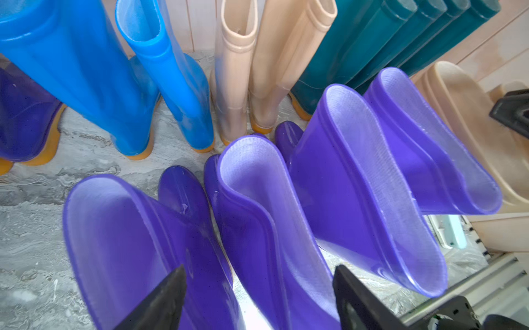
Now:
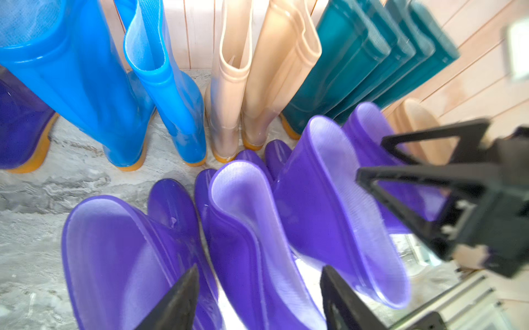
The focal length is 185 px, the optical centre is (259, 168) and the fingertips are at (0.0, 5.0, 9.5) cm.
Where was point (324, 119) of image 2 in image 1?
[342, 87]
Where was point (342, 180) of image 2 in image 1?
[364, 156]
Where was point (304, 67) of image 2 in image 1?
[317, 32]
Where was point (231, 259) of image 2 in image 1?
[245, 244]
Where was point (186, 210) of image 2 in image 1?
[198, 198]
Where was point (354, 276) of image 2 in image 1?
[382, 262]
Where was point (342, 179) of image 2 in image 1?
[365, 155]
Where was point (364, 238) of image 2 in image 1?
[390, 220]
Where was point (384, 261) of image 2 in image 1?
[415, 244]
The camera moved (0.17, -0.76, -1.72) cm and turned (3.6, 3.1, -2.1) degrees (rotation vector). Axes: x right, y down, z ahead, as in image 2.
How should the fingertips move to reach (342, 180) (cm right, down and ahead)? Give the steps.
Same point in image 1: (364, 156)
Lens distortion: small
Corrected for the turn = (364, 156) rotated by (-3.6, -3.1, 2.1) degrees = (351, 171)
Disparity in x = 351 - 342 = 9 px, too small to triangulate
Depth ~ 18.5 cm
Right of the camera = (x - centre x) * depth / focal length = (342 - 259) * 18.5 / 185 = 8.3 cm
Down from the camera = (y - centre y) * depth / focal length = (180 - 168) * 18.5 / 185 = 1.2 cm
Offset = (right, down, depth) - fingertips = (8.3, 1.2, 18.5) - (0.0, 5.0, 9.5) = (8.3, -3.8, 9.0) cm
Between the fingers? no
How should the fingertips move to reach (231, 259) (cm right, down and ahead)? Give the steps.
Same point in image 1: (245, 244)
Lens distortion: small
Corrected for the turn = (245, 244) rotated by (-3.6, -3.1, 2.1) degrees = (231, 258)
Disparity in y = 258 - 259 = -1 px, too small to triangulate
Depth ~ 16.2 cm
Right of the camera ~ -2.5 cm
Down from the camera ~ 7.4 cm
Offset = (right, down, depth) - fingertips = (-2.5, 7.4, 16.2) - (0.0, 5.0, 9.5) = (-2.5, 2.4, 6.7) cm
Between the fingers? no
